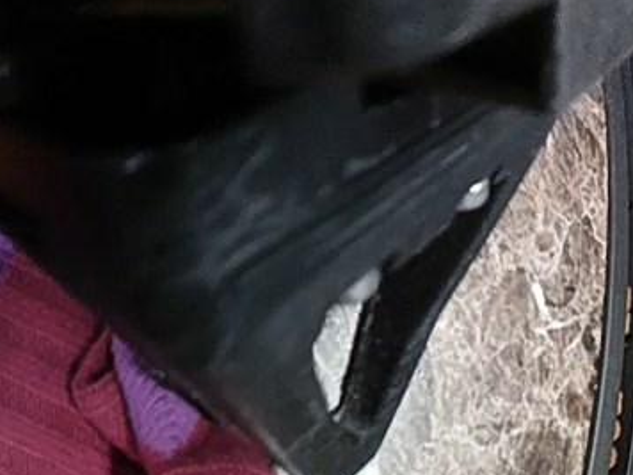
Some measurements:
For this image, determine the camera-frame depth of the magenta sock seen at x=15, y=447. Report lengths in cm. 10.9 centimeters.
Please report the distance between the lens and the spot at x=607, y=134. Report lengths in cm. 21.4 centimeters.
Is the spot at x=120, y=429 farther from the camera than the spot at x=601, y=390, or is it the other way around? The spot at x=601, y=390.
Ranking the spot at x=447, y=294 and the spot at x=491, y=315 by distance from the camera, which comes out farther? The spot at x=491, y=315.
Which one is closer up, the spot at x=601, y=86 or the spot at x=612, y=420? The spot at x=612, y=420.
